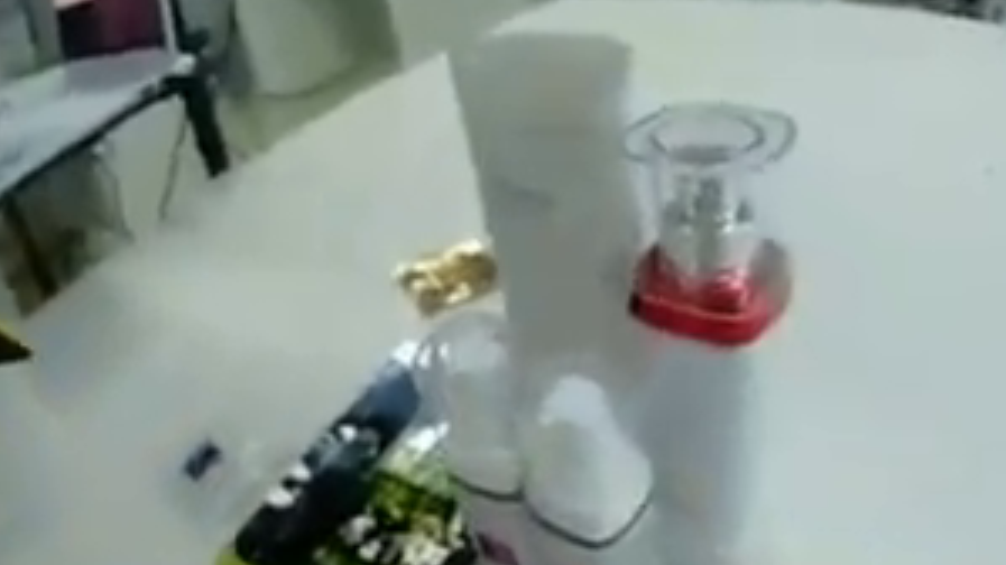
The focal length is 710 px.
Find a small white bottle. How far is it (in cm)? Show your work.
Position in the image: (587, 472)
Opposite edges: (536, 528), (653, 516)
Size in the image = sqrt((653 - 536)^2 + (528 - 516)^2) = 118 px
Physical size ≈ 3.1 cm
Depth = focal length * physical size / size in the image = 710 * 3.1 / 118 = 18.7 cm
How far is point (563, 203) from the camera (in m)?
0.193
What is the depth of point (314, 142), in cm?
69.5
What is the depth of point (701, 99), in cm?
65.1
